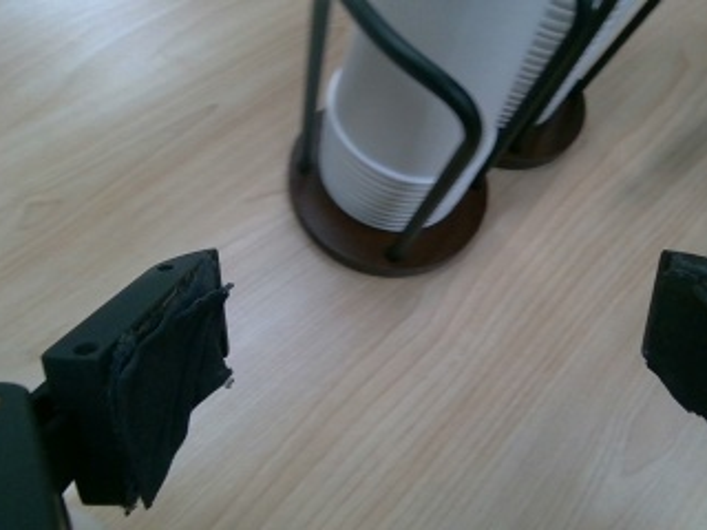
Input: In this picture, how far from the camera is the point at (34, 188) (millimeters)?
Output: Approximately 238 mm
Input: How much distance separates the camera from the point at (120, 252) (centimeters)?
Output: Approximately 23.2 cm
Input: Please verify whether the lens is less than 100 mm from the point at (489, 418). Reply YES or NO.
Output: NO
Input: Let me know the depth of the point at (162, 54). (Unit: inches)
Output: Approximately 10.9 in
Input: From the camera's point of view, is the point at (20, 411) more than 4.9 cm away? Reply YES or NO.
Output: YES
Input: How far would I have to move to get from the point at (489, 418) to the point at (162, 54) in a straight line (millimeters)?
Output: Approximately 263 mm
